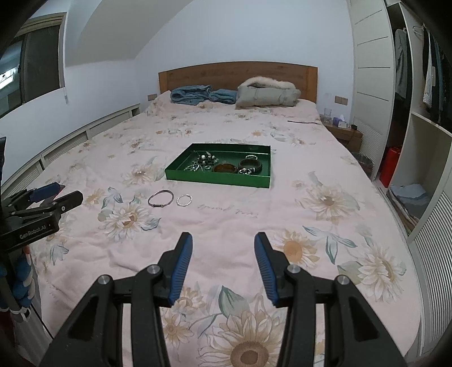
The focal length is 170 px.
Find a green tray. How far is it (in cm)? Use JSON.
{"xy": [228, 153], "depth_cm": 62.7}
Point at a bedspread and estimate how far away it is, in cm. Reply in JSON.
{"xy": [321, 212], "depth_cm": 34.6}
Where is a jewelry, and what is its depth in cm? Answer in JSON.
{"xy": [154, 205], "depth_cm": 40.3}
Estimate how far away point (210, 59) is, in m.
1.553
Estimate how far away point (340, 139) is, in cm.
134.4
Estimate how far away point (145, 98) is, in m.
2.028
